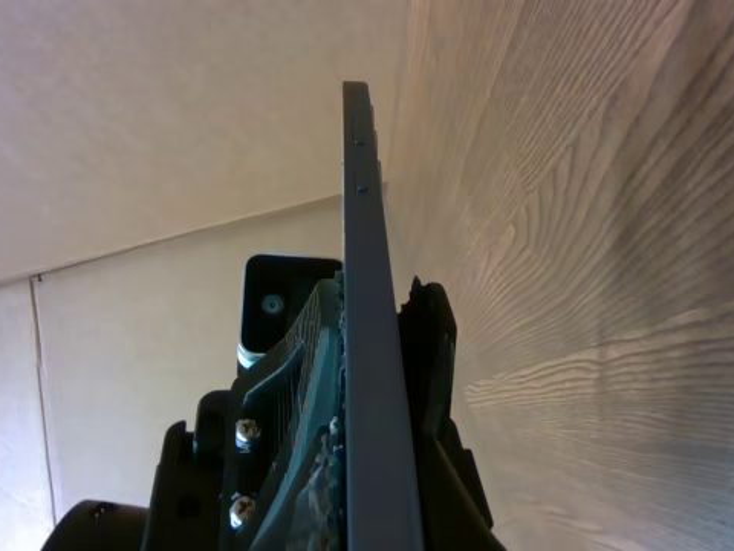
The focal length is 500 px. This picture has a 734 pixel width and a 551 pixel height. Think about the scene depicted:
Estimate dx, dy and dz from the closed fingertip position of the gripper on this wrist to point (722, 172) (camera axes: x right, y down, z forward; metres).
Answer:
(0.149, -0.080, 0.110)

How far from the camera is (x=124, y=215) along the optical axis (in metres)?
0.77

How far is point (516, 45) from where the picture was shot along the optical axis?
0.33m

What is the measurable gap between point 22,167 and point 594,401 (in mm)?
654

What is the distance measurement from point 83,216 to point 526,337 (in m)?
0.64

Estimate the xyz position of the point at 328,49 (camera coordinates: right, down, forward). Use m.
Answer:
(-0.041, -0.242, 0.534)

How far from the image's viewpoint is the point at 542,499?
60.1 cm

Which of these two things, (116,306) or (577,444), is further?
(116,306)

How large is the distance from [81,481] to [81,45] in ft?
2.38

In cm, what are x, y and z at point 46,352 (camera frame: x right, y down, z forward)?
(-56.5, 13.6, 91.6)

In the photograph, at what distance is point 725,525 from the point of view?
0.28m

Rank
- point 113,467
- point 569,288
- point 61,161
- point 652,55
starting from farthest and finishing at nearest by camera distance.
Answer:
1. point 113,467
2. point 61,161
3. point 569,288
4. point 652,55

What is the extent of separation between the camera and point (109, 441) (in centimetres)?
88.0

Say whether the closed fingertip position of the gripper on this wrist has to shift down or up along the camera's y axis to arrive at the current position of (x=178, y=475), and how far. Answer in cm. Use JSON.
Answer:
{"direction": "down", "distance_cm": 2.7}

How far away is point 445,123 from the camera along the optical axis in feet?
1.65

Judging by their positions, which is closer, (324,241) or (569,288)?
(569,288)

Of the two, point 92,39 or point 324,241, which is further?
point 324,241

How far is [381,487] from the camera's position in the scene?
6.6 centimetres

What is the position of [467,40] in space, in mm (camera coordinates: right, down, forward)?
(82, -192, 398)

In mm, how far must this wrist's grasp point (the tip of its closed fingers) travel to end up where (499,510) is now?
888

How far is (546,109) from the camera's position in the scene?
12.59 inches

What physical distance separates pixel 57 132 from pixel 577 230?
0.54 m

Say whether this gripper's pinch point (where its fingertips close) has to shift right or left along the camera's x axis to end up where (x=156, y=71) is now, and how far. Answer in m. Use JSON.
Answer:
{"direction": "left", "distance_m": 0.214}

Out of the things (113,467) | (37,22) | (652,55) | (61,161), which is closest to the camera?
(652,55)

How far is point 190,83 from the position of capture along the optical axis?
531mm

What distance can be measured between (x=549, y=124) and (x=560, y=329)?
171 millimetres

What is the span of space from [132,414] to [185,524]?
0.84m
